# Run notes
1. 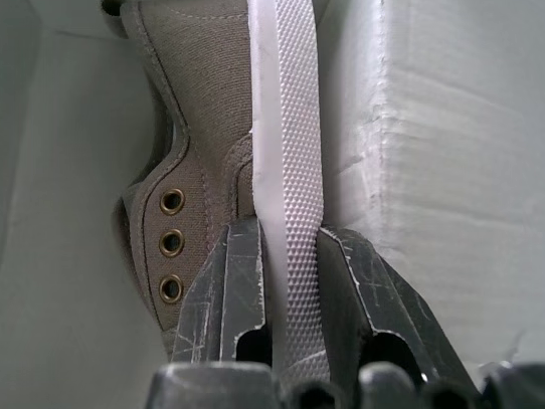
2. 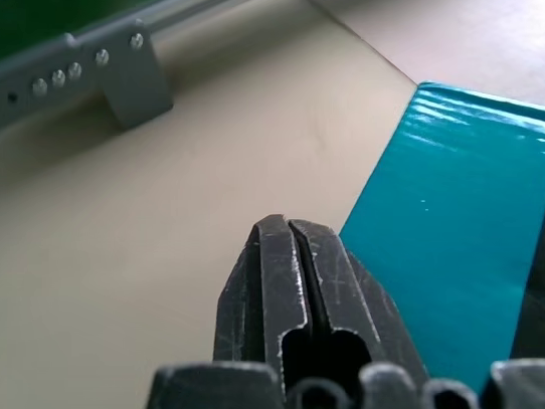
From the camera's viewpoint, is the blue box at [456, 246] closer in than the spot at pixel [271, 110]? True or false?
true
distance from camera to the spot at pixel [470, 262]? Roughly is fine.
It's roughly 11 centimeters from the lens.
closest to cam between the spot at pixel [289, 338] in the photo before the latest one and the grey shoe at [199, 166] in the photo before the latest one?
The spot at pixel [289, 338] in the photo before the latest one, it seems.
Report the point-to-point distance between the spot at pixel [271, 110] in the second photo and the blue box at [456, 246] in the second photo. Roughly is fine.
Close to 16 centimeters.
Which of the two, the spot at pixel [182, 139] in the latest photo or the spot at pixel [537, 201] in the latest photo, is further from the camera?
The spot at pixel [182, 139] in the latest photo sits farther back.
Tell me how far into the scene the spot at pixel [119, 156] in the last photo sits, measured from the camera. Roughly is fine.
The camera is 23 centimeters from the spot at pixel [119, 156] in the last photo.
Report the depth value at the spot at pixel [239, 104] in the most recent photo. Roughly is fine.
Looks like 25 centimeters.
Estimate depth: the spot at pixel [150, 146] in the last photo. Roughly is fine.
I'd say 23 centimeters.
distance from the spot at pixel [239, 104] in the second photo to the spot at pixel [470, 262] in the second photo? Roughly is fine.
18 centimeters or so.
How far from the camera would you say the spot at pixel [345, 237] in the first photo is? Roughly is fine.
Around 9 centimeters.
